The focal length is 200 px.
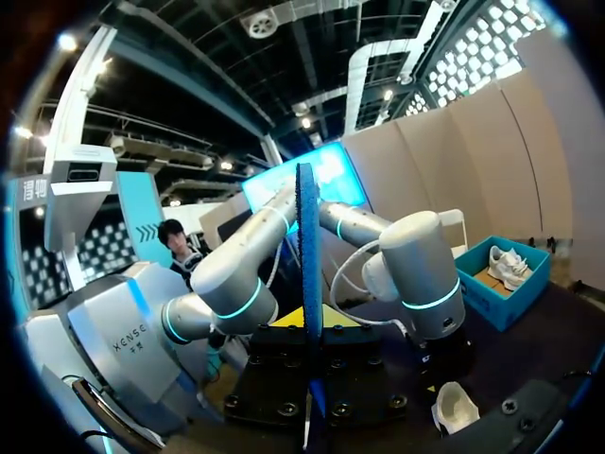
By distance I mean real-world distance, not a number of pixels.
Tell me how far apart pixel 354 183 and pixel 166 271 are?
5.571 feet

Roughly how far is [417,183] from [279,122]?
16.282 feet

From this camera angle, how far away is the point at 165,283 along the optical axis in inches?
16.41

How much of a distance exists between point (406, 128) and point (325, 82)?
3.73 m

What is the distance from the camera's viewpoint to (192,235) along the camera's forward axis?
7.930ft

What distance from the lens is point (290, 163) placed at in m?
1.80

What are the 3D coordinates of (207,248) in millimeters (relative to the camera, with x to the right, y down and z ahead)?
(-1603, 233, 2627)

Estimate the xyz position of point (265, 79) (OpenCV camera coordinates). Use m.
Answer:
(-1.192, -3.569, 3.542)

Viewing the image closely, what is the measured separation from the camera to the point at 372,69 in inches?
149.75

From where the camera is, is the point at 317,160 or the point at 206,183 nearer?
the point at 317,160

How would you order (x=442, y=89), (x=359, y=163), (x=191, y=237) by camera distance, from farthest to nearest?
(x=442, y=89) → (x=191, y=237) → (x=359, y=163)

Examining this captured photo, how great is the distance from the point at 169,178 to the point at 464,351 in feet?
21.34

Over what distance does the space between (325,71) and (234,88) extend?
221.0cm

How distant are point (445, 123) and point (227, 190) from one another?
637.7 cm

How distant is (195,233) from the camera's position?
8.271ft

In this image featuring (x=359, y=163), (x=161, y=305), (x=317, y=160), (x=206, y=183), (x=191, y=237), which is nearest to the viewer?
(x=161, y=305)

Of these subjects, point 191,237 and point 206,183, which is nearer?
point 191,237

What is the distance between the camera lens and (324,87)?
4.31 meters

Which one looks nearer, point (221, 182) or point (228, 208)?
point (228, 208)

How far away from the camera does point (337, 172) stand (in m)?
1.81

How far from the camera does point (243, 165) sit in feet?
19.91

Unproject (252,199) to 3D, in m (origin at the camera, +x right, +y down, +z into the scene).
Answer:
(-0.612, -0.323, 1.844)

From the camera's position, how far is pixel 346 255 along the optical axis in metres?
2.25
